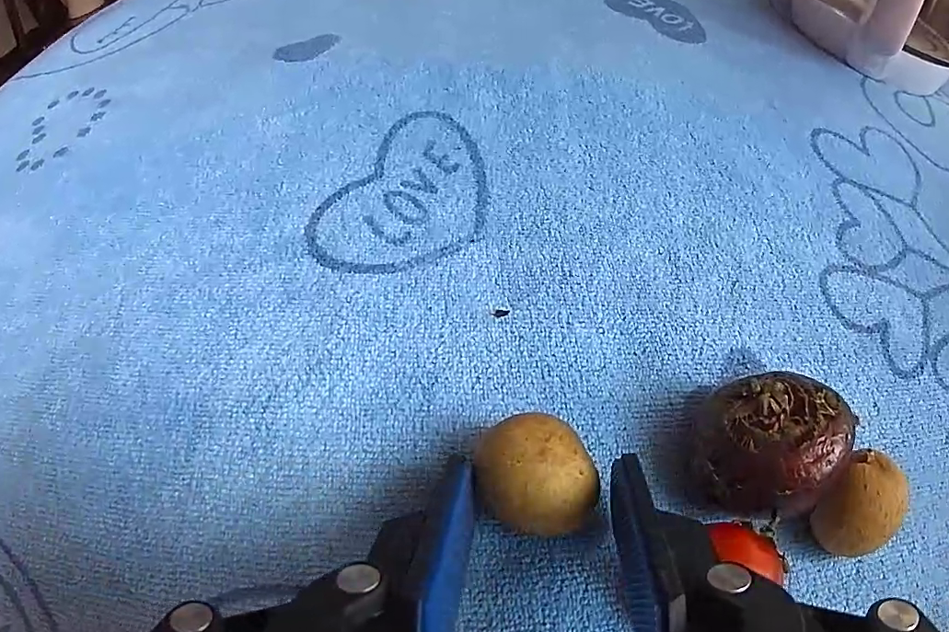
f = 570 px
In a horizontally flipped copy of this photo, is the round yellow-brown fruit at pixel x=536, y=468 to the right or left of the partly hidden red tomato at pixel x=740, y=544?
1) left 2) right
2
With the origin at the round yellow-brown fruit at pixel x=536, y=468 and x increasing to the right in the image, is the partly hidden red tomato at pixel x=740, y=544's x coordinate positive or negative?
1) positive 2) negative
1
